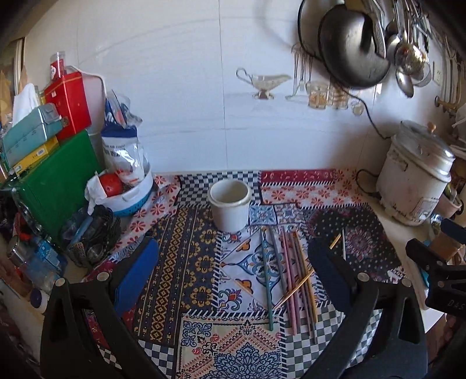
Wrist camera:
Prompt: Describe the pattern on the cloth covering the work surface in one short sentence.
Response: It is a patchwork of ornate and checkered prints in dark and light tones with some red.

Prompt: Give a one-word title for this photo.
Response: Utensils

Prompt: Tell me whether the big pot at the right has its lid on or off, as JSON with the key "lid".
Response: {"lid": "on"}

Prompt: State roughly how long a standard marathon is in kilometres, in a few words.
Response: About 42 kilometres

Prompt: Ignore everything else; how wide is the white empty cup at column 230, row 204? A rough figure will do.
Response: The white empty cup at column 230, row 204 has a width of 9 cm.

Prompt: What's the end-to-end length of the white empty cup at column 230, row 204? A rough figure will do.
Response: Taking its longest dimension, the white empty cup at column 230, row 204 measures about 12 cm.

